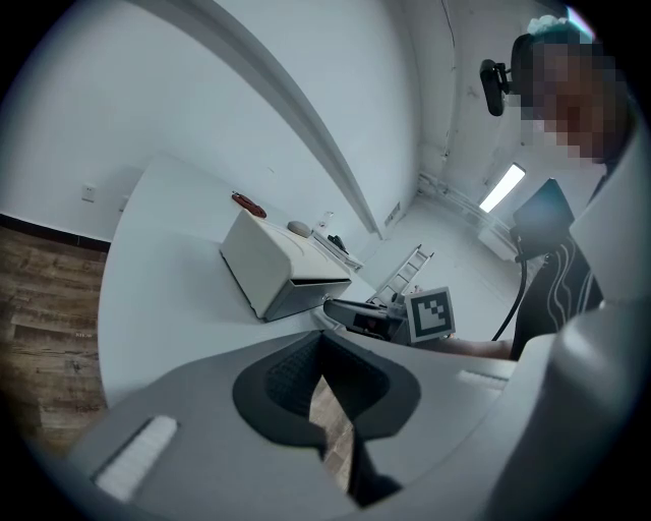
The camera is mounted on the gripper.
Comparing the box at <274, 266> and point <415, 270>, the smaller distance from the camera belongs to the box at <274, 266>.
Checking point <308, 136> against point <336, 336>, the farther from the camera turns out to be point <308, 136>.
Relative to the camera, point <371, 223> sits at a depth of 9 feet.
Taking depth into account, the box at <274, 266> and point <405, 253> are 12 feet apart.
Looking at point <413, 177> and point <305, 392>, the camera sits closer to point <305, 392>.
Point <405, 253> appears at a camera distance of 11 feet.
